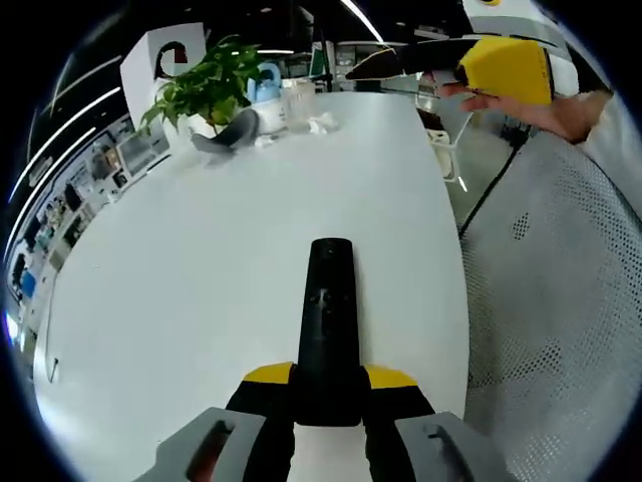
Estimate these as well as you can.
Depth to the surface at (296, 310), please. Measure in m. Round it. 0.16 m
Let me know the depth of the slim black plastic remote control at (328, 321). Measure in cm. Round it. 12 cm
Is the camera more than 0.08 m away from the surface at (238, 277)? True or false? True
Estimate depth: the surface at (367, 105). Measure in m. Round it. 0.66 m
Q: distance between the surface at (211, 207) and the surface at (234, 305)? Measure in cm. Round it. 18 cm
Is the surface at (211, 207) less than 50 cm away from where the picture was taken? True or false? True
